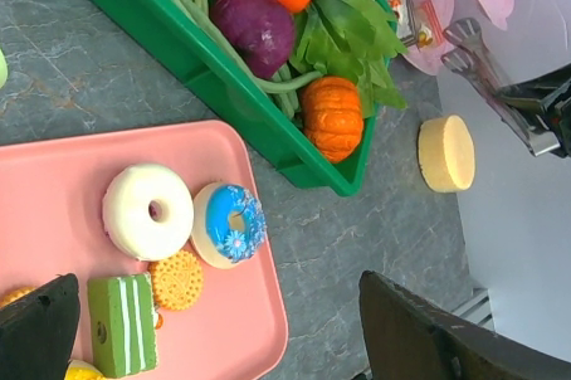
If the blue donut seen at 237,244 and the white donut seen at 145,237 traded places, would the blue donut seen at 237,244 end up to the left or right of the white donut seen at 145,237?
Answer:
left
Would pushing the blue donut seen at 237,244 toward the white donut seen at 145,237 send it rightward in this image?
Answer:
no
